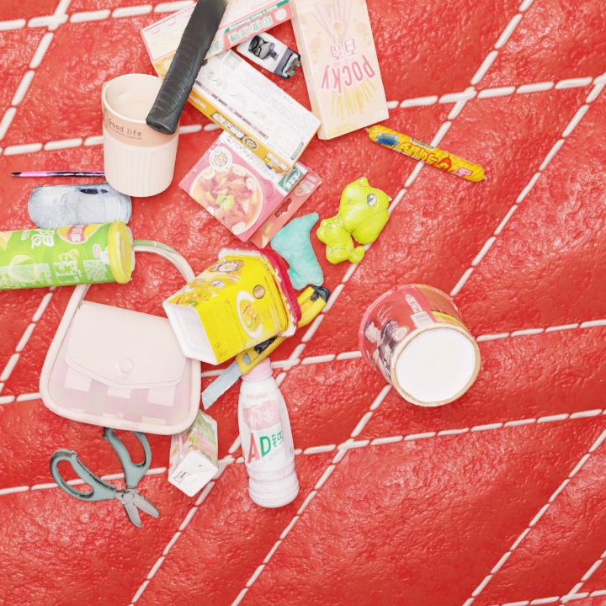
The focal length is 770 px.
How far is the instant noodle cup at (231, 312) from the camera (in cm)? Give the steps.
Edge pixels: (171, 326), (288, 278)
Physical size parallel to the image plane ≈ 14.7 cm
Apparent size = sqrt((288 - 171)^2 + (326 - 278)^2) = 126 px
Depth = focal length * physical size / apparent size = 770 * 14.7 / 126 = 89.8 cm
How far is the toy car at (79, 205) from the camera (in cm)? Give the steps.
Edge pixels: (27, 207), (131, 202)
Physical size parallel to the image plane ≈ 12.1 cm
Apparent size = sqrt((131 - 27)^2 + (207 - 202)^2) = 104 px
Depth = focal length * physical size / apparent size = 770 * 12.1 / 104 = 89.6 cm
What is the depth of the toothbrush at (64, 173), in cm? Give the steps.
Edge pixels: (10, 174), (104, 173)
Physical size parallel to the image plane ≈ 11.0 cm
Apparent size = sqrt((104 - 10)^2 + (174 - 173)^2) = 94 px
Depth = focal length * physical size / apparent size = 770 * 11.0 / 94 = 90.1 cm
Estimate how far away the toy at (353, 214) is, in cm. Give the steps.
Edge pixels: (379, 189), (329, 261)
Physical size parallel to the image plane ≈ 10.6 cm
Apparent size = sqrt((379 - 329)^2 + (261 - 189)^2) = 88 px
Depth = focal length * physical size / apparent size = 770 * 10.6 / 88 = 92.8 cm
